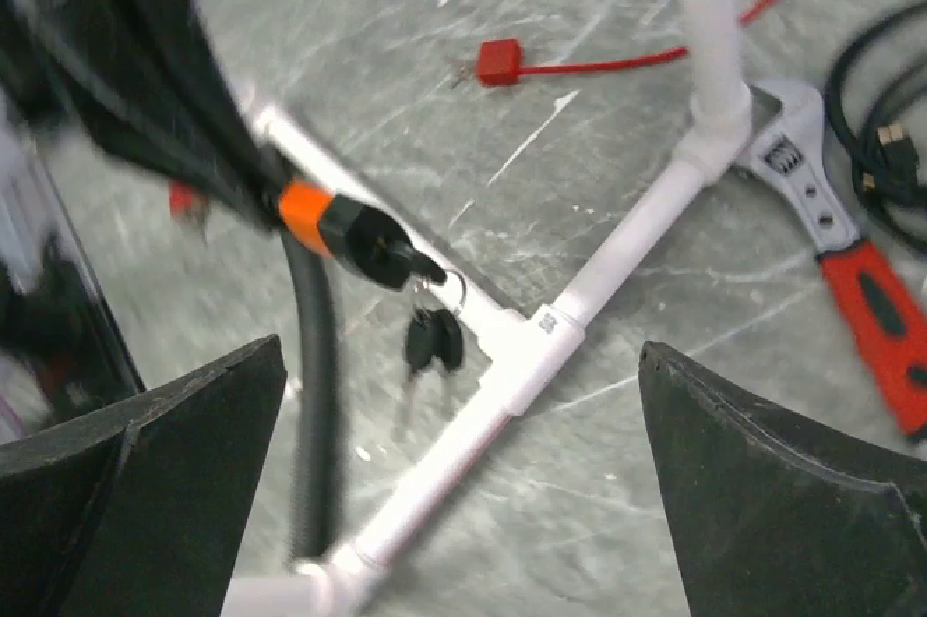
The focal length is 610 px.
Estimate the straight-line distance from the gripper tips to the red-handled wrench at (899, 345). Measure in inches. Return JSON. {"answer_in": 11}
